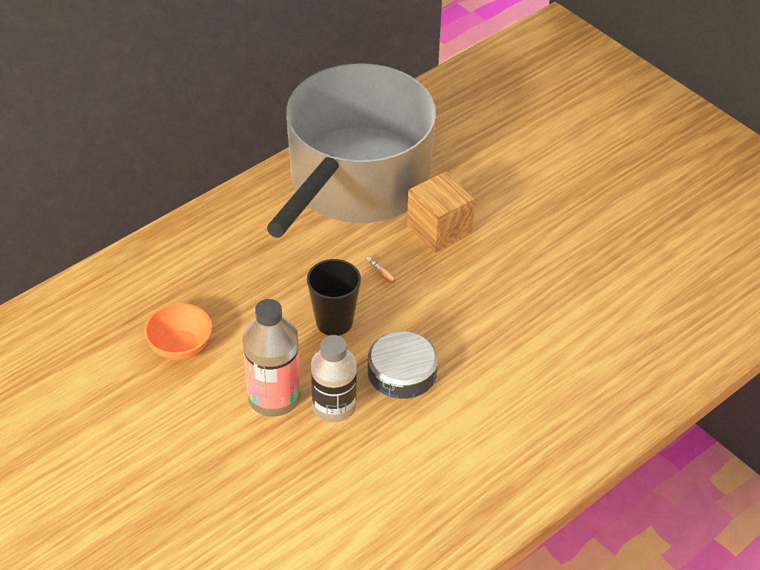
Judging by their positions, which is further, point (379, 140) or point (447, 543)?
point (379, 140)

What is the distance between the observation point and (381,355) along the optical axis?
172.8cm

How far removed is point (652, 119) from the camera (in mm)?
2082

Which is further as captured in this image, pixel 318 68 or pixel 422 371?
pixel 318 68

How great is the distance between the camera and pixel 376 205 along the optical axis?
1.906 metres

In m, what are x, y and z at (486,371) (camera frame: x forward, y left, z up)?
(1.759, -0.131, -0.106)

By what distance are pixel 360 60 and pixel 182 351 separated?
2.895 feet

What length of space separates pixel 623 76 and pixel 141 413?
912mm

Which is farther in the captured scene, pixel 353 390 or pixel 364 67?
pixel 364 67

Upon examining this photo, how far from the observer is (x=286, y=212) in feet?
5.711

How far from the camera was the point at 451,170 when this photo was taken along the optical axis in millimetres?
2002

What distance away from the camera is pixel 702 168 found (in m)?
2.013

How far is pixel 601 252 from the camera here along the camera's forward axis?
189.8cm

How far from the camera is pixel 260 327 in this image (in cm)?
161.8

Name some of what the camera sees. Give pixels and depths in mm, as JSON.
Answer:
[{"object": "pot", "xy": [356, 130], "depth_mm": 2048}, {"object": "plug", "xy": [382, 271], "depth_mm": 1855}]

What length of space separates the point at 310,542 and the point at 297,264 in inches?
16.71

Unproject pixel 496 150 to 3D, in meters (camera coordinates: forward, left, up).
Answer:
(2.031, -0.165, 0.191)

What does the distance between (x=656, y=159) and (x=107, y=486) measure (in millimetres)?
901
